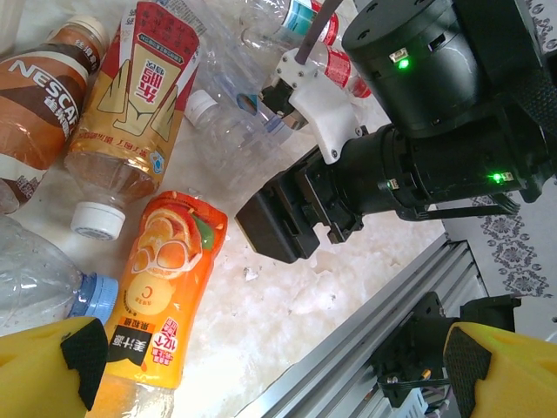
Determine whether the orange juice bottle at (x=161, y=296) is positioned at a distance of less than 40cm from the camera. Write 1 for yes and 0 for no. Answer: 1
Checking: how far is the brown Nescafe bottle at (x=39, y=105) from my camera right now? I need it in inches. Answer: I'd say 7.8in.
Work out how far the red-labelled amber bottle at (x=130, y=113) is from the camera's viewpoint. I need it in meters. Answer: Estimated at 0.227m.
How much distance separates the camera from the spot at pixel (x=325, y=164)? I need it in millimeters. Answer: Its depth is about 233mm.
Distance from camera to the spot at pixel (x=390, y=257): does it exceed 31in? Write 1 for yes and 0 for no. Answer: 0
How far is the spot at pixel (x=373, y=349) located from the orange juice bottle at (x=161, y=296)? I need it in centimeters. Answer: roughly 30.9cm
